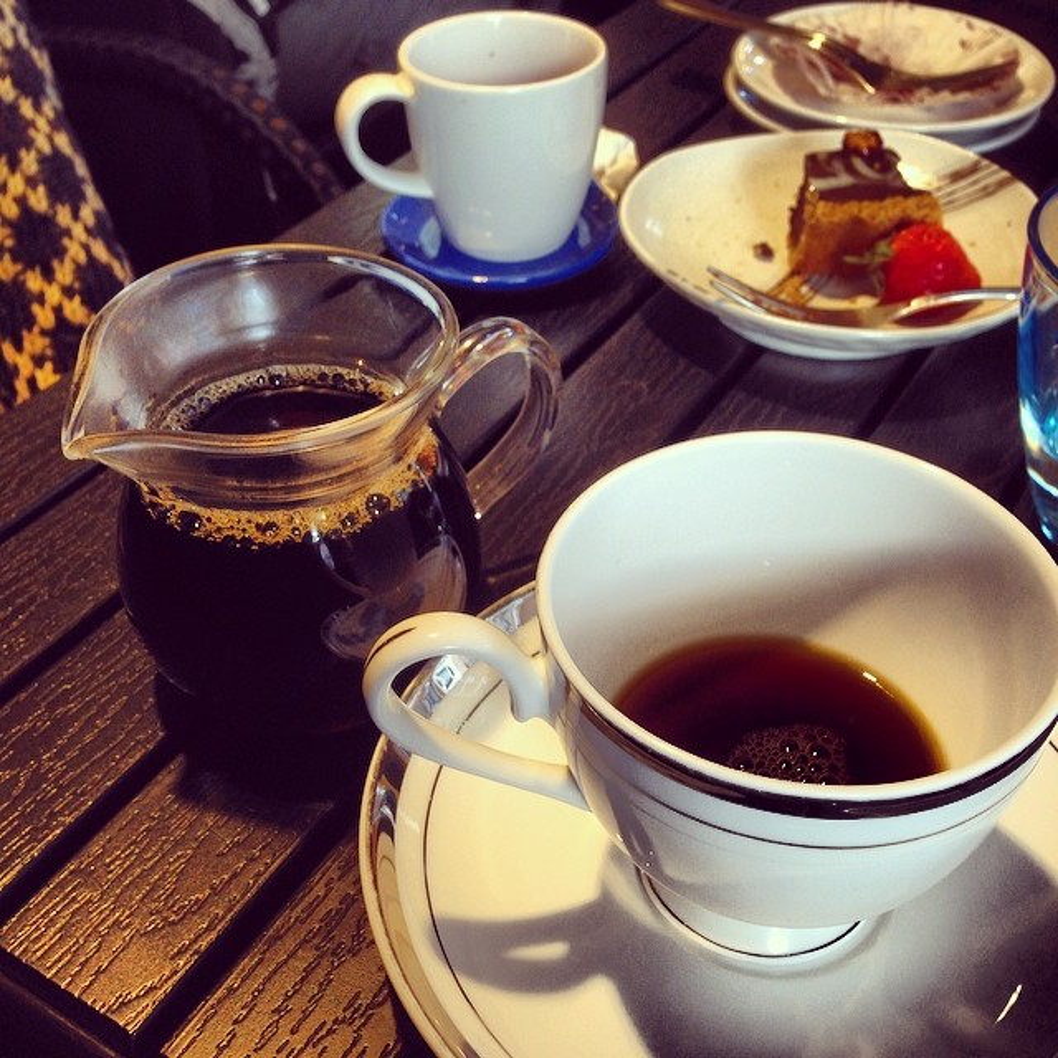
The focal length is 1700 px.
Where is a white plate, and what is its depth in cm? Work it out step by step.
Location: (757, 212)
Edge pixels: (619, 212), (1019, 262)
Span in pixels = sqrt((1019 - 619)^2 + (262 - 212)^2) = 403 px
Real span ≈ 16.1 cm
Distance = focal length * real span / span in pixels = 1700 * 16.1 / 403 = 67.9 cm
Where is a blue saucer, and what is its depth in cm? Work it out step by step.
Location: (495, 275)
Edge pixels: (386, 243), (609, 248)
Span in pixels = sqrt((609 - 386)^2 + (248 - 243)^2) = 223 px
Real span ≈ 8.8 cm
Distance = focal length * real span / span in pixels = 1700 * 8.8 / 223 = 67.1 cm
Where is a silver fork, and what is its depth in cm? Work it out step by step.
Location: (853, 314)
Edge pixels: (685, 281), (1015, 298)
Span in pixels = sqrt((1015 - 685)^2 + (298 - 281)^2) = 330 px
Real span ≈ 12.2 cm
Distance = focal length * real span / span in pixels = 1700 * 12.2 / 330 = 62.8 cm
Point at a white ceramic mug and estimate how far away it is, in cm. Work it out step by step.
Location: (491, 128)
Edge pixels: (455, 15), (534, 257)
Span in pixels = sqrt((534 - 455)^2 + (257 - 15)^2) = 255 px
Real span ≈ 9.8 cm
Distance = focal length * real span / span in pixels = 1700 * 9.8 / 255 = 65.3 cm
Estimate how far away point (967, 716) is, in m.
0.445
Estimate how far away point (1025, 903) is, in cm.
43.9
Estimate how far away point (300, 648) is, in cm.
46.8
